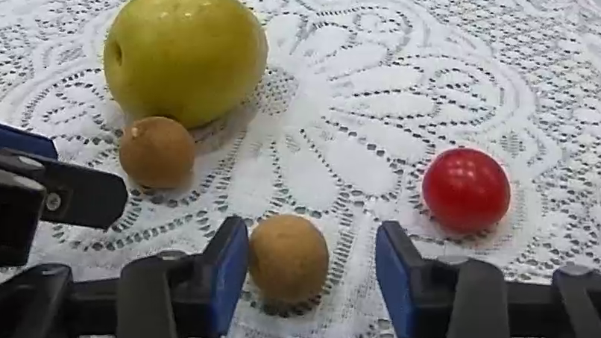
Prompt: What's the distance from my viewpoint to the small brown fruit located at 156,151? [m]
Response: Roughly 0.191 m.

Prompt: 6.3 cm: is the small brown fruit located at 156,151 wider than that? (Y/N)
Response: N.

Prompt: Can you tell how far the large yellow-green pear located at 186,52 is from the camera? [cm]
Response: Roughly 19.8 cm.

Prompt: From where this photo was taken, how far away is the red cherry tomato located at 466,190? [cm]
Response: Roughly 18.5 cm.

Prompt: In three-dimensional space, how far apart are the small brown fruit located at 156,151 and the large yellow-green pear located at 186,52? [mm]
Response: Roughly 37 mm.

